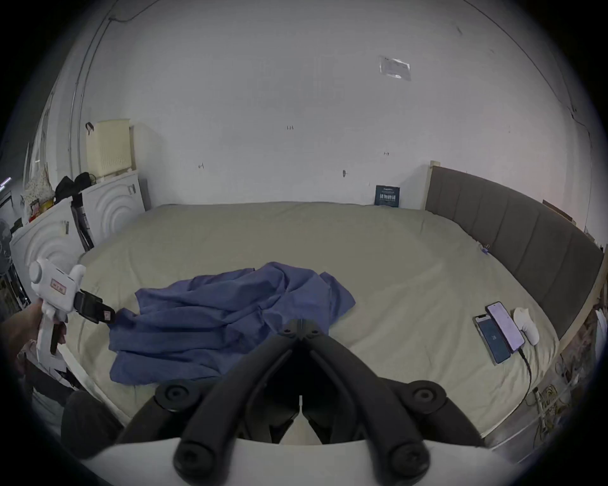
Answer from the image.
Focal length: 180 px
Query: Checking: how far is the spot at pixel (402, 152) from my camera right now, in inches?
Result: I'd say 37.2 inches.
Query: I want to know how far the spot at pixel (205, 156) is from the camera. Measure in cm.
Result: 101.7 centimetres or so.
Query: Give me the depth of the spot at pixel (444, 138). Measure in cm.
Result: I'd estimate 84.4 centimetres.
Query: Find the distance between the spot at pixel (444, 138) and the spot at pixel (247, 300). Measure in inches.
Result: roughly 57.2 inches
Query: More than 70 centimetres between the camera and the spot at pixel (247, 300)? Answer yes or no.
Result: No
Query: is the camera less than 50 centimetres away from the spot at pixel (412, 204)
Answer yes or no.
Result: No
